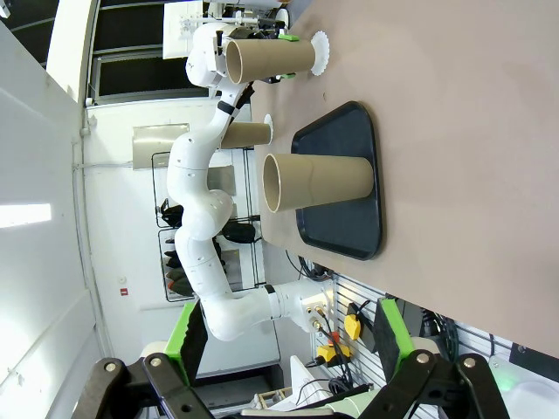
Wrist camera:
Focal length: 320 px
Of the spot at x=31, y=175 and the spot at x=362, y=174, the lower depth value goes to the spot at x=362, y=174.
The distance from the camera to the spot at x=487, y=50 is 0.24m.
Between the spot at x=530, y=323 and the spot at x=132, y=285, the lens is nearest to the spot at x=530, y=323.
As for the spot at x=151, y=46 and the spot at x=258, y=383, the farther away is the spot at x=258, y=383.
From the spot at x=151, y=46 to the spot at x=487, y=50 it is 4.57m.
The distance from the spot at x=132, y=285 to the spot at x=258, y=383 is 2.68m.
